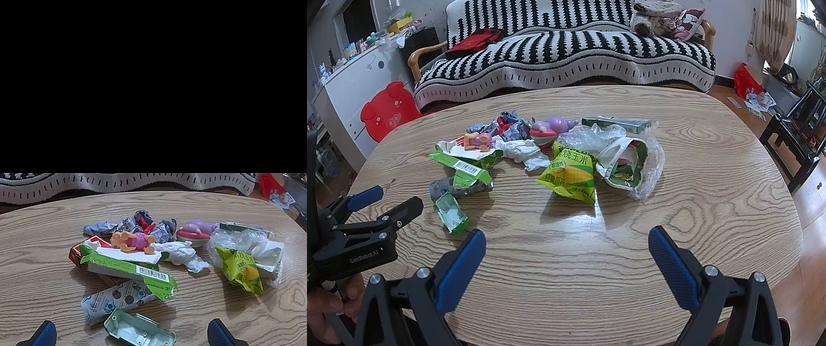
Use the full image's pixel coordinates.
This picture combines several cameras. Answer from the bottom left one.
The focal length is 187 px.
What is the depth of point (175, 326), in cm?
22.3
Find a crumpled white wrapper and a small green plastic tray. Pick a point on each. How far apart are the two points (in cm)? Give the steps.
Crumpled white wrapper: at (112, 303), depth ≈ 22.1 cm
Small green plastic tray: at (140, 337), depth ≈ 19.2 cm
Difference in the image plane ≈ 4.5 cm
Depth difference = 22.1 - 19.2 = 2.9 cm
Distance = sqrt(difference in the image plane^2 + depth difference^2) = sqrt(4.5^2 + 2.9^2) = 5.4 cm
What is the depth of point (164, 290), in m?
0.201
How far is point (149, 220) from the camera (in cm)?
32.7
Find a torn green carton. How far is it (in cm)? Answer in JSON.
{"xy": [129, 266], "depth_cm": 21.2}
